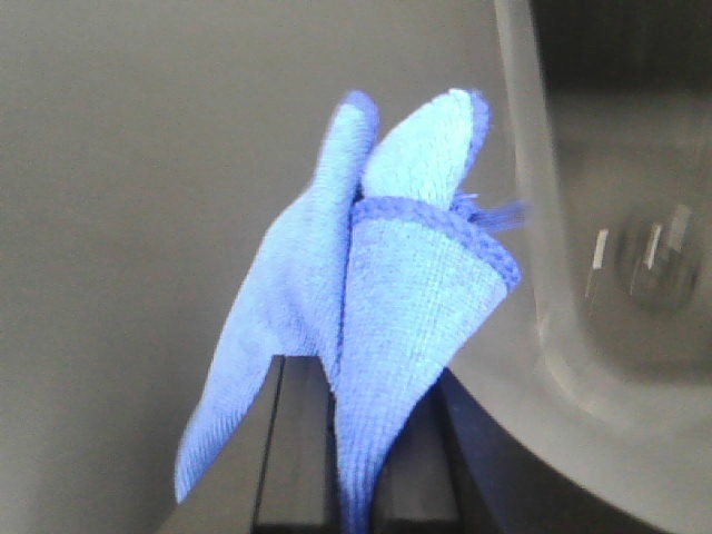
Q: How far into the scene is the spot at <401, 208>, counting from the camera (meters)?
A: Estimated at 0.111 m.
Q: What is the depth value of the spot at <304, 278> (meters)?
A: That's 0.115 m.
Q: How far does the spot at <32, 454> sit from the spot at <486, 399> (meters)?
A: ~0.239 m
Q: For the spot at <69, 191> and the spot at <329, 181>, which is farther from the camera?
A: Probably the spot at <69, 191>.
